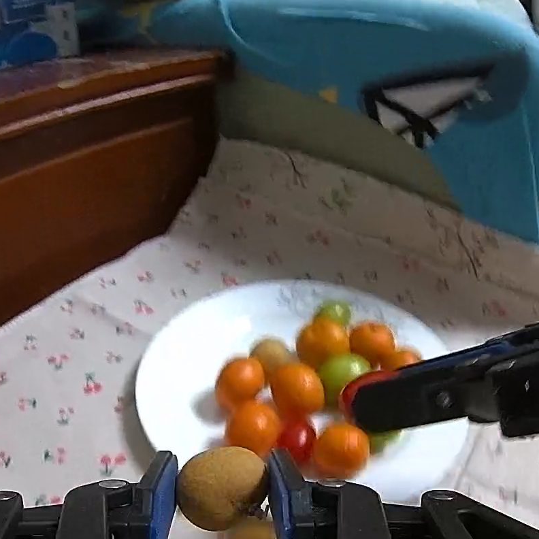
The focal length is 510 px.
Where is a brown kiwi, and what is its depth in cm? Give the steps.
Pixel: (223, 482)
Edge pixels: (200, 454), (243, 516)
Size in the image = √((243 − 200)² + (516 − 454)²) = 75 px
Actual size ≈ 2.2 cm
Depth = focal length × actual size / size in the image = 510 × 2.2 / 75 = 15.0 cm
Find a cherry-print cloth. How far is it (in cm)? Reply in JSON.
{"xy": [34, 414], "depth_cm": 30.2}
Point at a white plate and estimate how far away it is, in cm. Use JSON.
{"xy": [182, 420], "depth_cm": 28.8}
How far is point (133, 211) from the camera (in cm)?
45.4
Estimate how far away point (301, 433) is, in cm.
26.6
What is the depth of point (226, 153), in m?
0.461
